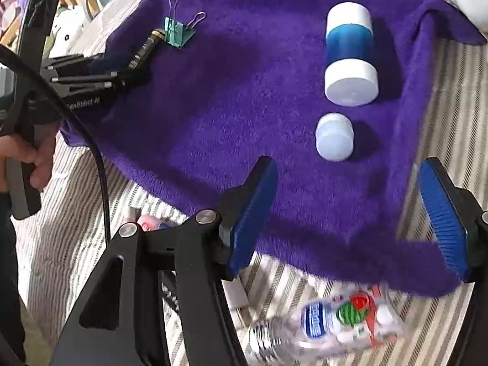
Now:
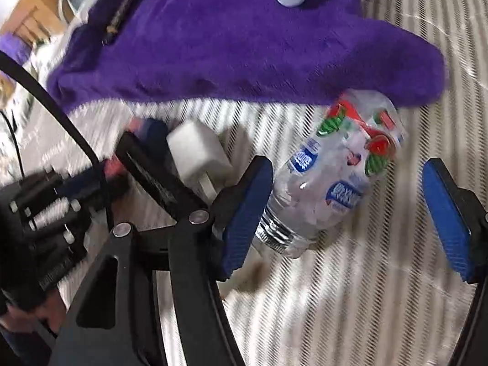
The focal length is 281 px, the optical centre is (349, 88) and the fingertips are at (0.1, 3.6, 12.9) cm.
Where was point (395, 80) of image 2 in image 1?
[412, 277]
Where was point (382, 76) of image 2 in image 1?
[401, 273]
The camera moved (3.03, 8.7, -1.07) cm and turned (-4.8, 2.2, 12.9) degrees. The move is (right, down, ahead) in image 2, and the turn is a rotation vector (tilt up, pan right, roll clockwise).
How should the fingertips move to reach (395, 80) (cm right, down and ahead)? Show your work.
In image 1: (412, 277)
Lens distortion: too large to triangulate
Estimated depth ≈ 13.9 cm
Right of the camera = (x − centre x) × depth / focal length = (395 − 349) × 13.9 / 281 = 2.3 cm
Down from the camera = (y − centre y) × depth / focal length = (80 − 88) × 13.9 / 281 = -0.4 cm
From the fingertips = (right, down, depth) − fingertips = (2.3, -0.4, 13.9) − (0.1, 3.6, 12.9) = (2.2, -4.0, 1.0) cm
Between the fingers? no
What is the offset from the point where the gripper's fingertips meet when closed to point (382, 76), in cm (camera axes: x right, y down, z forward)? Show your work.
In image 1: (401, 273)
Lens distortion: too large to triangulate
Estimated depth ≈ 13.6 cm
Right of the camera = (x − centre x) × depth / focal length = (382 − 349) × 13.6 / 281 = 1.6 cm
Down from the camera = (y − centre y) × depth / focal length = (76 − 88) × 13.6 / 281 = -0.6 cm
From the fingertips = (right, down, depth) − fingertips = (1.6, -0.6, 13.6) − (0.1, 3.6, 12.9) = (1.5, -4.2, 0.7) cm
Between the fingers? no
